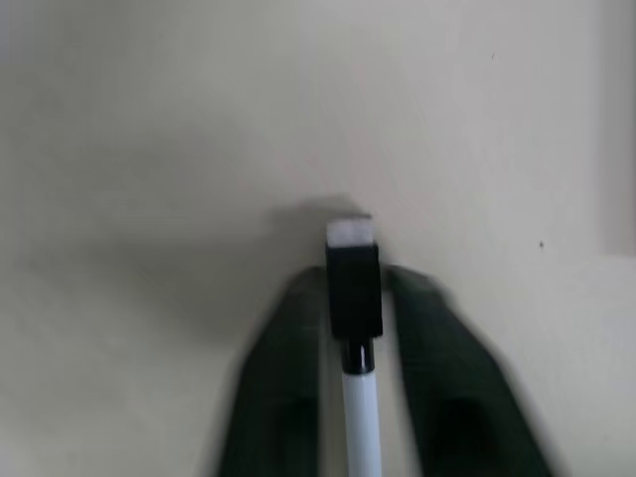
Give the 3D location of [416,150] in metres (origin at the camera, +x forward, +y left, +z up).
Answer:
(0.094, -0.024, 0.022)

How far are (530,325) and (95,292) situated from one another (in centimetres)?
11.5

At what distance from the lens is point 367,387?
100mm

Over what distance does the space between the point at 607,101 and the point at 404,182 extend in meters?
0.05

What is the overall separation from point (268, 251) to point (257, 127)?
0.03m

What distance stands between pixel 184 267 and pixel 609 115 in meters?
0.11

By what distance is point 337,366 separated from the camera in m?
0.10

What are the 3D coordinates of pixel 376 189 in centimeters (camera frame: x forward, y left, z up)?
(9.7, -1.5, 1.3)

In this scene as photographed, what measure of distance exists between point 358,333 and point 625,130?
3.19 inches

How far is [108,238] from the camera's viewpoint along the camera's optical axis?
9.7cm

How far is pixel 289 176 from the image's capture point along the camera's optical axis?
0.315ft

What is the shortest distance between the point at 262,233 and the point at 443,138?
50 millimetres

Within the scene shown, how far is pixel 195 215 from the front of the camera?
0.10 metres

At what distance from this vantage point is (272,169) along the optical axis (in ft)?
0.31

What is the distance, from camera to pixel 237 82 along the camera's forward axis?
3.55 inches

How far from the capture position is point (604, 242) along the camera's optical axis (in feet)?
0.33

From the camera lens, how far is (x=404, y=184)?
0.10 meters

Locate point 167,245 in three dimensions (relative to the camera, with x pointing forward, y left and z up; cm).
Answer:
(9.8, 3.8, -0.1)
